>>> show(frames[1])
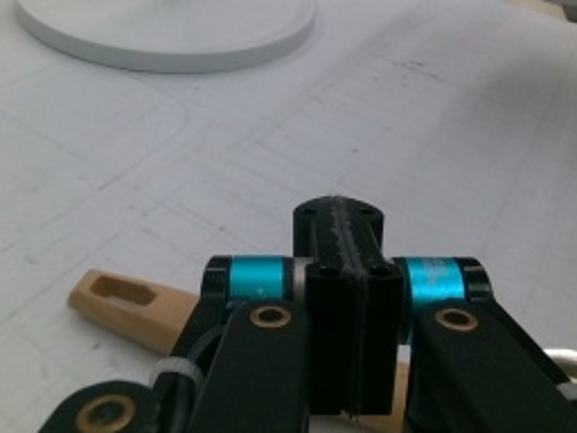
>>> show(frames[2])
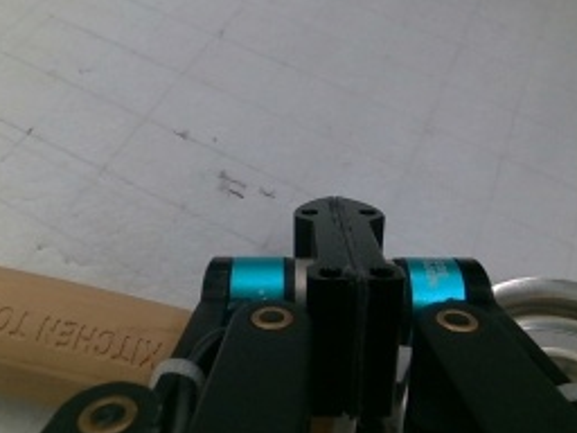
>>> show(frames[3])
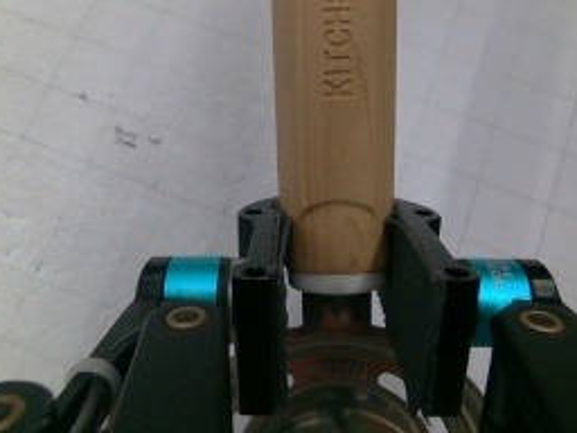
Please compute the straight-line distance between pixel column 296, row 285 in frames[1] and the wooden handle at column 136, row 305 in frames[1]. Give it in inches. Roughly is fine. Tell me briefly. Around 4 inches.
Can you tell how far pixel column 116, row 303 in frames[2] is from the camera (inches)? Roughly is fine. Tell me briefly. Around 3 inches.
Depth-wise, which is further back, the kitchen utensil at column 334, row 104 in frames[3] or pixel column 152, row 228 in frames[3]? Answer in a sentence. It would be pixel column 152, row 228 in frames[3].
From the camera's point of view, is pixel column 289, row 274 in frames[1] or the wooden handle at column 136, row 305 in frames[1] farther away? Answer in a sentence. The wooden handle at column 136, row 305 in frames[1] sits farther back.
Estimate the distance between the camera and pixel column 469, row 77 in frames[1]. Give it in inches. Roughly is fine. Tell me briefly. Around 13 inches.
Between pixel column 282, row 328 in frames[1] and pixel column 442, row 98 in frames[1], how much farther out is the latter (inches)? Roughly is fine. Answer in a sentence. Pixel column 442, row 98 in frames[1] sits 10 inches further back.
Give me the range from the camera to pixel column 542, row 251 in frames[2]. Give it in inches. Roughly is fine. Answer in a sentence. I'd estimate 5 inches.
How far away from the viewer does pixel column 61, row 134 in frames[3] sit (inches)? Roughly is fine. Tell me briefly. 6 inches or so.
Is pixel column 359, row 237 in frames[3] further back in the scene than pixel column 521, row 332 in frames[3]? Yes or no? Yes
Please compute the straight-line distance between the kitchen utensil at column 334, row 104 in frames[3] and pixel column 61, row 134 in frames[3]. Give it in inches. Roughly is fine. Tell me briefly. Roughly 4 inches.
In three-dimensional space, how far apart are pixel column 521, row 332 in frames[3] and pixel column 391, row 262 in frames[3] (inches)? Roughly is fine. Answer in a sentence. My estimate is 1 inch.
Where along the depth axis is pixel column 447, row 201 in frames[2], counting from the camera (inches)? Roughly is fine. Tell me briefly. Approximately 5 inches.
